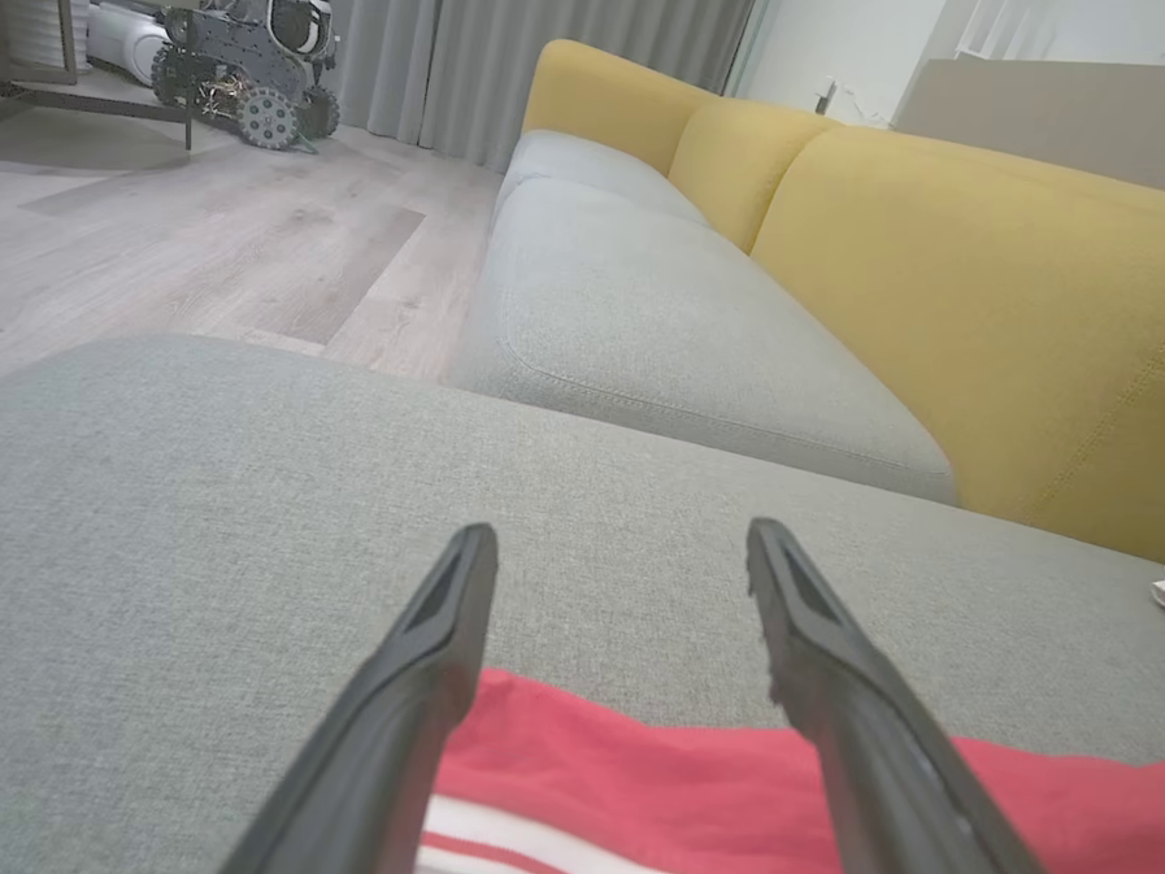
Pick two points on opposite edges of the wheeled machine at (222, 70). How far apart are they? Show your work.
Actual size ≈ 61.3 cm
Edge pixels: (151, 70), (326, 70)
Size in the image = 326 − 151 = 175 px
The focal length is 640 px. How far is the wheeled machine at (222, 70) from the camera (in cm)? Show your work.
Depth = focal length × actual size / size in the image = 640 × 61.3 / 175 = 224.2 cm
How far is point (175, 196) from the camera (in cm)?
158.6
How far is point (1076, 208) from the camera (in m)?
0.739
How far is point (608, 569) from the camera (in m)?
0.300
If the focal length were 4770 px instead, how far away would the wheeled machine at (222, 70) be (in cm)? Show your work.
Depth = focal length × actual size / size in the image = 4770 × 61.3 / 175 = 1670.9 cm
